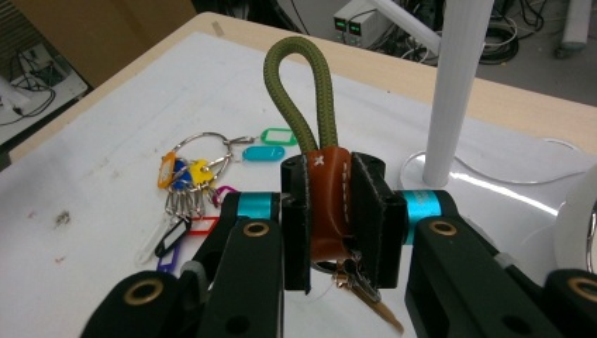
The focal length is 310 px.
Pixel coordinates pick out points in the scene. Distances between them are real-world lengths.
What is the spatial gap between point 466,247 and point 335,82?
0.34 m

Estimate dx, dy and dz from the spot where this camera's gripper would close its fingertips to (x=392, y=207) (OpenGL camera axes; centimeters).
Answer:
(1.3, -0.3, 4.0)

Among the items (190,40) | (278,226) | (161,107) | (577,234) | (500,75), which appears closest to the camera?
(278,226)

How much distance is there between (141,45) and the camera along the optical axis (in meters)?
1.67

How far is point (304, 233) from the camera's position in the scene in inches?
3.02

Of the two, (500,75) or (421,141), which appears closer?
(421,141)

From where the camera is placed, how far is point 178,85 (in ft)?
1.50

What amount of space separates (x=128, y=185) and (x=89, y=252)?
8.2cm

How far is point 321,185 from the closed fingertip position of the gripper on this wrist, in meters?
0.02

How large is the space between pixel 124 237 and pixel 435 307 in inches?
12.89

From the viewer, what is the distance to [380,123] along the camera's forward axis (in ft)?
1.06

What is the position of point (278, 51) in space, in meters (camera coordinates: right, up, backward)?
(-0.009, 0.050, -0.130)

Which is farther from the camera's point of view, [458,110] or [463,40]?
[458,110]

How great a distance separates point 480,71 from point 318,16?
2.526 feet

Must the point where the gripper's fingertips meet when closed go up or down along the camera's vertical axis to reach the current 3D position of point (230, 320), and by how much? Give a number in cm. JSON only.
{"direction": "down", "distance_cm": 1.7}

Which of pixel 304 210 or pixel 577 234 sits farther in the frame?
pixel 577 234

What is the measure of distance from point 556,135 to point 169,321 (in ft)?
1.18

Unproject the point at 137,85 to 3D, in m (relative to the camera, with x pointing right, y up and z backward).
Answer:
(-0.259, 0.134, -0.489)

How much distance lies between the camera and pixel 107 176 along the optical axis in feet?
1.23

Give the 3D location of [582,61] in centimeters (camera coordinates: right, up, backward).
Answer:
(104.0, 39.3, -111.6)

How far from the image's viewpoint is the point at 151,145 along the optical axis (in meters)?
0.39

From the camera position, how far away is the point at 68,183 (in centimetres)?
38.5

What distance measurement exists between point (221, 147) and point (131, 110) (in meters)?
0.19

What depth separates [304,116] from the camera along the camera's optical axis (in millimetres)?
357

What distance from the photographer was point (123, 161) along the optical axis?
1.263ft

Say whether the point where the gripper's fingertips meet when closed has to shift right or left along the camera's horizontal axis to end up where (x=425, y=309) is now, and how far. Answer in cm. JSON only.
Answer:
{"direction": "right", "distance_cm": 2.0}

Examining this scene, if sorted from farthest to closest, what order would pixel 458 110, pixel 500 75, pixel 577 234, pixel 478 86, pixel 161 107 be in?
1. pixel 500 75
2. pixel 161 107
3. pixel 478 86
4. pixel 458 110
5. pixel 577 234
